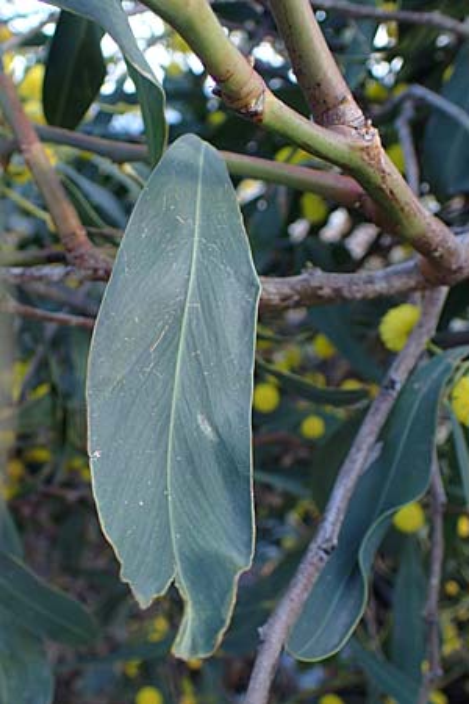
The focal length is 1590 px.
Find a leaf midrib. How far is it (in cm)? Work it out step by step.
Pixel: (179, 368)
Opposite edges: (179, 584), (204, 146)
Span in pixels = √((204 − 179)² + (584 − 146)²) = 439 px
Actual span ≈ 9.0 cm
Distance = focal length × actual span ÷ span in pixels = 1590 × 9.0 ÷ 439 = 32.6 cm
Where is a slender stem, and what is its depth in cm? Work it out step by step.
Pixel: (233, 163)
Opposite edges: (8, 144), (371, 201)
Span in pixels = √((371 − 8)² + (201 − 144)²) = 367 px
Actual span ≈ 8.4 cm
Distance = focal length × actual span ÷ span in pixels = 1590 × 8.4 ÷ 367 = 36.4 cm
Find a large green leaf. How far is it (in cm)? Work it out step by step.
Pixel: (177, 393)
Opposite edges: (177, 651), (182, 140)
Span in pixels = √((182 − 177)² + (651 − 140)²) = 511 px
Actual span ≈ 10.4 cm
Distance = focal length × actual span ÷ span in pixels = 1590 × 10.4 ÷ 511 = 32.4 cm
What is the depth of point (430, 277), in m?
0.410
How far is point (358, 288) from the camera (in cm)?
42.2
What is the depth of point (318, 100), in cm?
33.3
